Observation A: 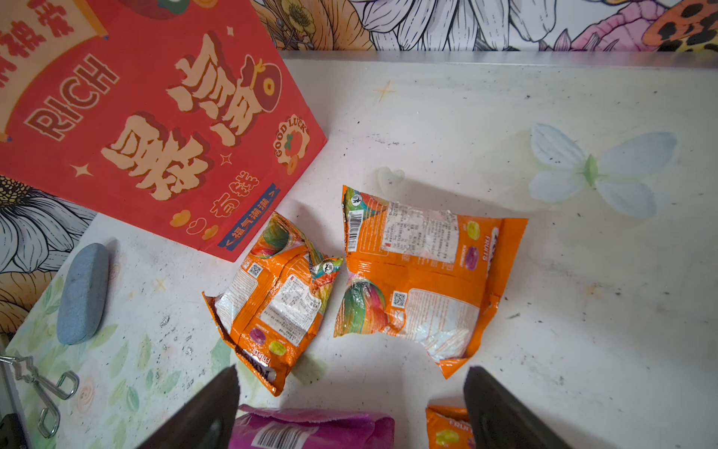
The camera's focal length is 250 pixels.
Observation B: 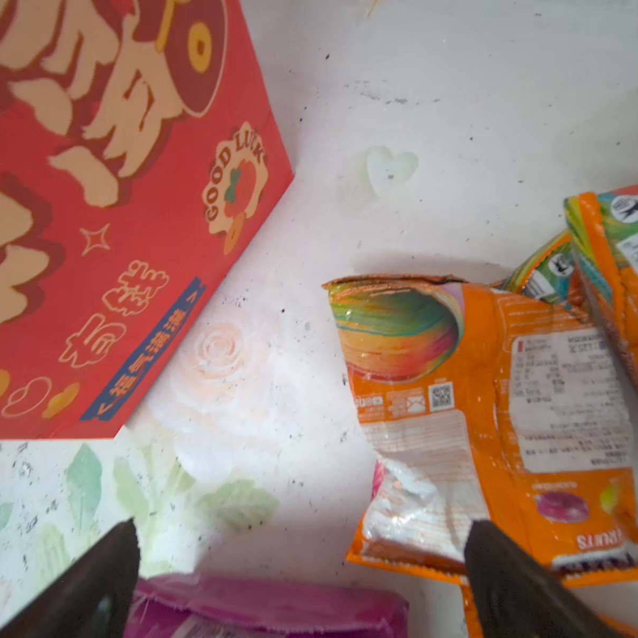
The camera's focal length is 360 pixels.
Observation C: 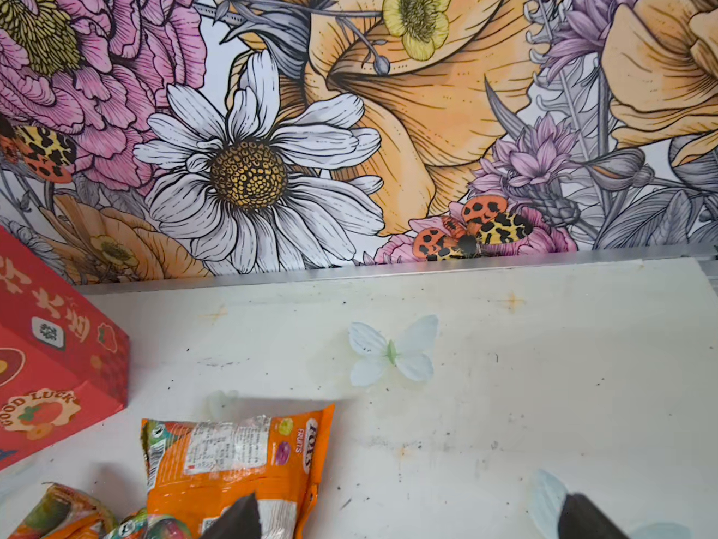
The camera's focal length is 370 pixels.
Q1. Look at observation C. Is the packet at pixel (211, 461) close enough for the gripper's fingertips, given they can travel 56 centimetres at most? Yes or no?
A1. Yes

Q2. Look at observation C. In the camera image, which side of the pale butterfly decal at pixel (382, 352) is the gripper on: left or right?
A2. Right

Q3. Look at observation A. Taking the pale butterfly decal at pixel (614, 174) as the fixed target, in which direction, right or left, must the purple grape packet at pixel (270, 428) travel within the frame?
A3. Right

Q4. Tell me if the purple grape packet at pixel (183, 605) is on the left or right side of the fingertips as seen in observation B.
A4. Left

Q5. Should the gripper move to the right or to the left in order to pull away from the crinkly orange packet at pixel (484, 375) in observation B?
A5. Left

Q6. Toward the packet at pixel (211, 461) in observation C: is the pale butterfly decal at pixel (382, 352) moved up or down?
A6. Down

